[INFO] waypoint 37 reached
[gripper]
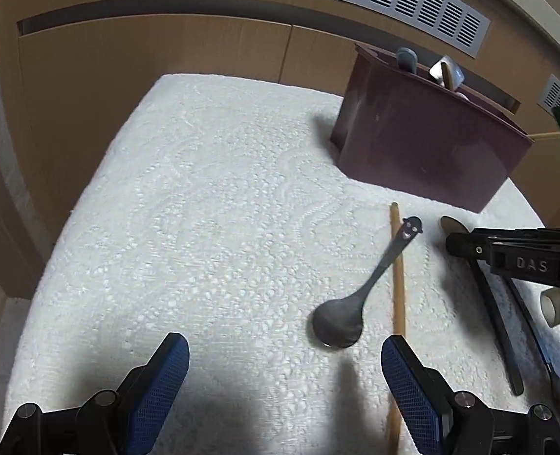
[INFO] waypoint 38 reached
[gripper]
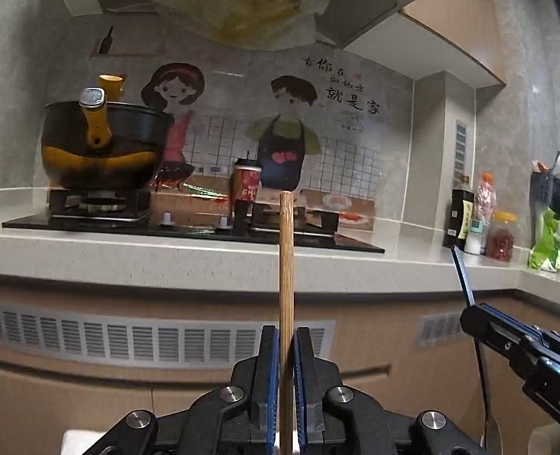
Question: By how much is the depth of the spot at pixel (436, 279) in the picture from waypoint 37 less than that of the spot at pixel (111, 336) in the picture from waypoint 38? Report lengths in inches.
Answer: 6.3

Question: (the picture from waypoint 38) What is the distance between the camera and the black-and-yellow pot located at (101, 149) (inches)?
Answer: 17.9

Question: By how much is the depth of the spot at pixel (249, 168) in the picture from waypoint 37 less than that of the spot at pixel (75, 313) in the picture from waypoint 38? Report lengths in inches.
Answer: 4.0

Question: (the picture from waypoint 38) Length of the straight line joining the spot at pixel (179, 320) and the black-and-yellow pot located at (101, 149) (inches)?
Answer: 13.0

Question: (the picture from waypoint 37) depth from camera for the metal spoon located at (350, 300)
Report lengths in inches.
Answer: 6.4

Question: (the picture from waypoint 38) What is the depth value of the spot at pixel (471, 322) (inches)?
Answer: 5.9

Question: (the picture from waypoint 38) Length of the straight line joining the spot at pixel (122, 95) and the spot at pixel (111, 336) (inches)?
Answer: 30.3

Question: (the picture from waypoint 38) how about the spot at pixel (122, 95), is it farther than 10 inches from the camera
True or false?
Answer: True

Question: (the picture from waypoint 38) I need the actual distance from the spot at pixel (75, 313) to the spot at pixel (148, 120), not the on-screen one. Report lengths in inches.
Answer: 14.4

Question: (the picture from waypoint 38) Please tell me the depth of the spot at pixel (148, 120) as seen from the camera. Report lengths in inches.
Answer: 20.0

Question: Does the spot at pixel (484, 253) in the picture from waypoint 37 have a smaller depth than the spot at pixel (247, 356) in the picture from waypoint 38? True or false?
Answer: True

